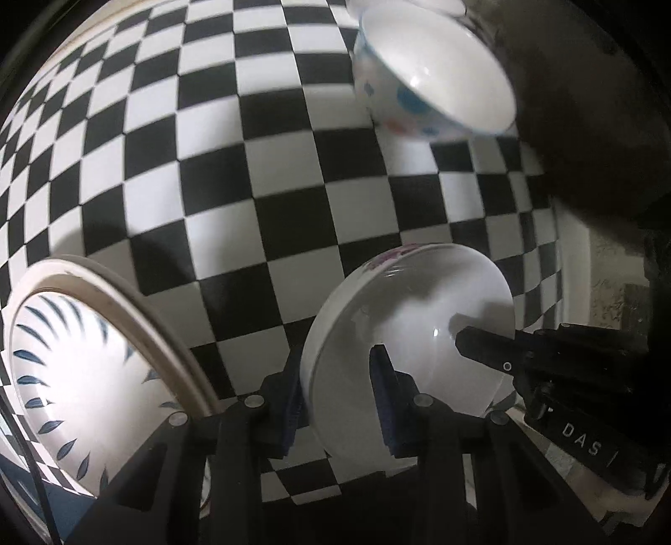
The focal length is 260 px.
Q: Looking at this photo, what's the depth of pixel 220,127?
A: 14.4 cm
Q: In terms of distance to the camera, which is greater: pixel 486,167 or pixel 178,230?
A: pixel 486,167
Q: From the camera, how far is pixel 314,311?
A: 17.7 cm
